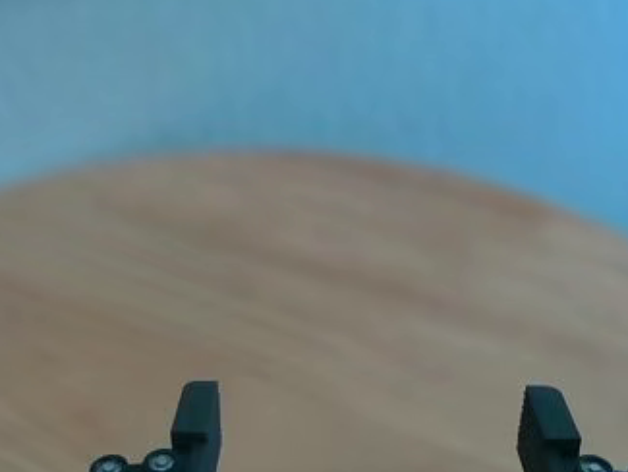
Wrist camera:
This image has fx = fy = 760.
Work out how far point x=466, y=265 is from point x=447, y=306. Measure in millimetres. Leave out the unit.
Answer: 41
Does point x=466, y=265 sit beyond the 180 millimetres mark from the camera?
Answer: yes
What is the distance between the camera and point x=344, y=300 (millimetres)? Leave out the unit.
Answer: 413
